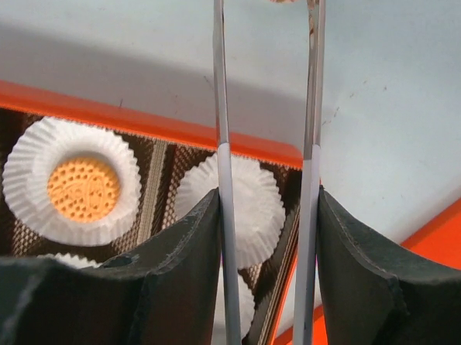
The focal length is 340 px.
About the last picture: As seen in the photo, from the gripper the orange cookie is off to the left.
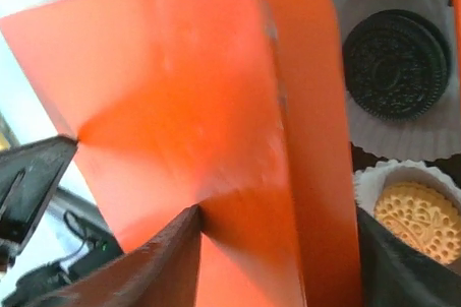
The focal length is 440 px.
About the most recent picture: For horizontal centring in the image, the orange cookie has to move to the left.
